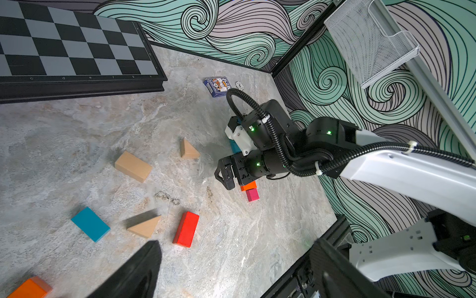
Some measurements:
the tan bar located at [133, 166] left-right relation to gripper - left
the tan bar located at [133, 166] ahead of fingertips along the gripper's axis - 0.215 metres
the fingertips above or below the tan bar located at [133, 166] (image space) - below
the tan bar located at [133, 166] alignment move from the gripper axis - left: 0.196 metres; down: 0.081 metres
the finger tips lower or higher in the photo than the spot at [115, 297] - higher
